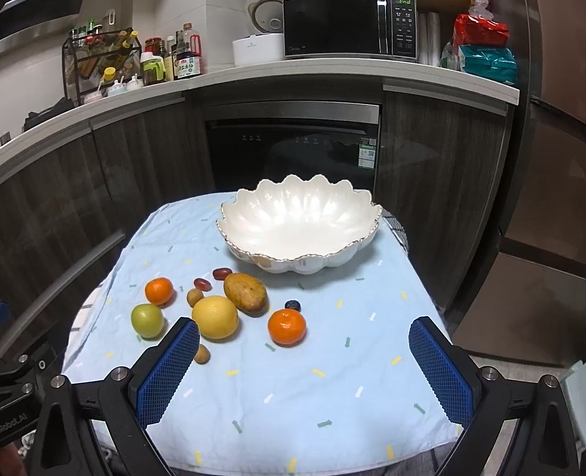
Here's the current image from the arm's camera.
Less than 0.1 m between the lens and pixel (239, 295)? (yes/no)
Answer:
No
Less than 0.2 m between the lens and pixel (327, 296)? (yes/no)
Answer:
No
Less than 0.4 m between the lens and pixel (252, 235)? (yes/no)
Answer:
No
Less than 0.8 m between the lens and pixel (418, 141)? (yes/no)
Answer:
Yes
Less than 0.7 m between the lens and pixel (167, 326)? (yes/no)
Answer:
Yes
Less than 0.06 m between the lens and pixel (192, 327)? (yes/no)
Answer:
No
